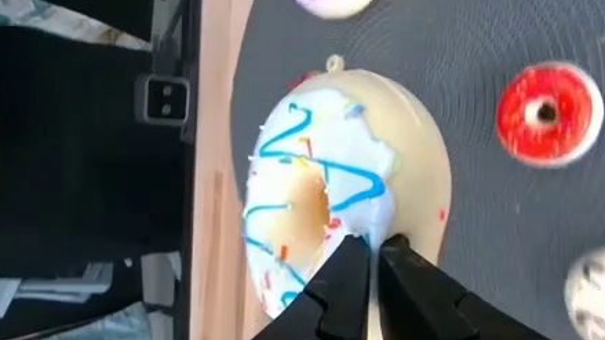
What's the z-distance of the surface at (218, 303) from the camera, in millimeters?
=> 453 millimeters.
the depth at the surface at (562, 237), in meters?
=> 0.220 meters, roughly.
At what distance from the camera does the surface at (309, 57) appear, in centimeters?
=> The camera is 35.1 centimeters from the surface at (309, 57).
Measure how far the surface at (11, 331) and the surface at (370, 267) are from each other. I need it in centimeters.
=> It's about 205.6 centimeters.
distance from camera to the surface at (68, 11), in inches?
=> 72.4 inches from the camera.
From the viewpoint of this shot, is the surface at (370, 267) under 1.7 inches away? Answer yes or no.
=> No
